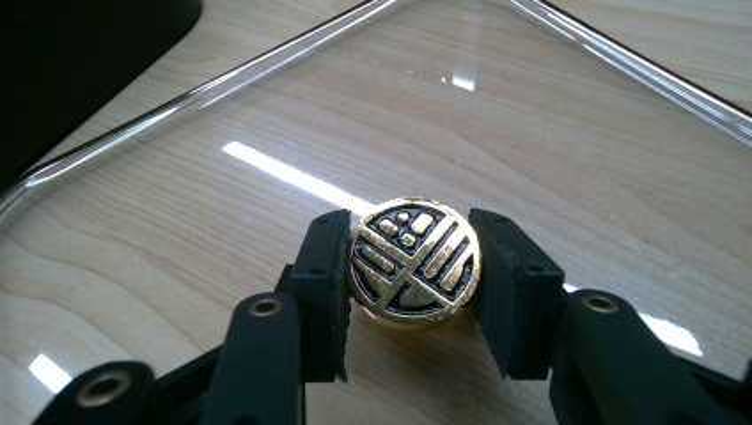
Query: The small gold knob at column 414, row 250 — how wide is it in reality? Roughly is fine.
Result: Just about 3 centimeters.
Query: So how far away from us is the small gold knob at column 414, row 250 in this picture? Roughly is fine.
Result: About 8 centimeters.
